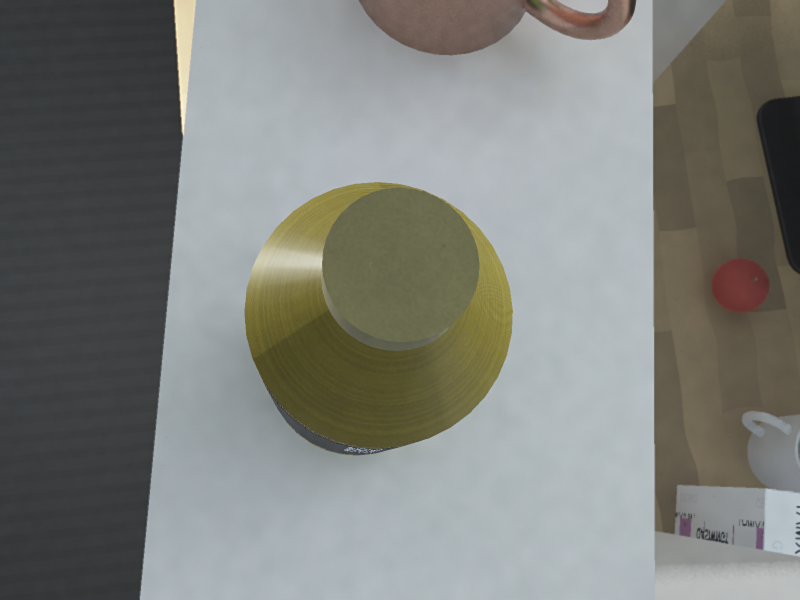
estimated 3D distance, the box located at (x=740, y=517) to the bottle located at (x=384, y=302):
800 mm
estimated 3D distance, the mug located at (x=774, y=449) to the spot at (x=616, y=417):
719 mm
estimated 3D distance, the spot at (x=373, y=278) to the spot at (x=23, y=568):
1658 mm
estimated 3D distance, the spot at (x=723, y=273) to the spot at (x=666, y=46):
258 mm
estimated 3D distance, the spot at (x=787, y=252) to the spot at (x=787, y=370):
139 mm
